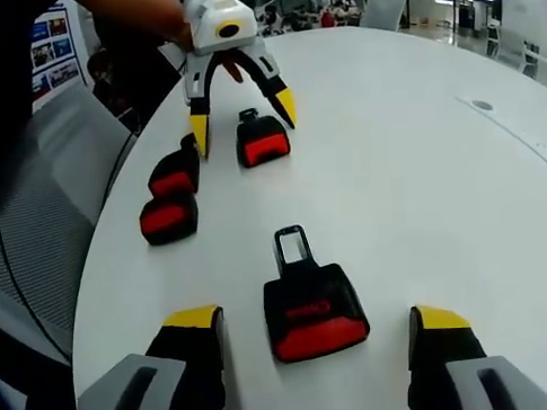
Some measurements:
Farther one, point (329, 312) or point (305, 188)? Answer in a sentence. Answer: Between point (305, 188) and point (329, 312), the one that lies farther from the camera is point (305, 188).
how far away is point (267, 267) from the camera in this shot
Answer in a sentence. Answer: Point (267, 267) is at a depth of 16.4 cm.
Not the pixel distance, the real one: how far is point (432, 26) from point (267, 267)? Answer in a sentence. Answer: Measured in 3D, the distance from point (432, 26) to point (267, 267) is 633.8 cm.
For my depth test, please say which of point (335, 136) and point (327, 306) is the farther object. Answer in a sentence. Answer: Comparing point (327, 306) and point (335, 136), the more distant object is point (335, 136).
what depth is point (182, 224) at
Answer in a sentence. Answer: From where the picture was taken, point (182, 224) is about 18.9 cm away.
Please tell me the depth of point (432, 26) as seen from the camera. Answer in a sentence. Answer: Relative to the camera, point (432, 26) sits at a depth of 337.4 cm.
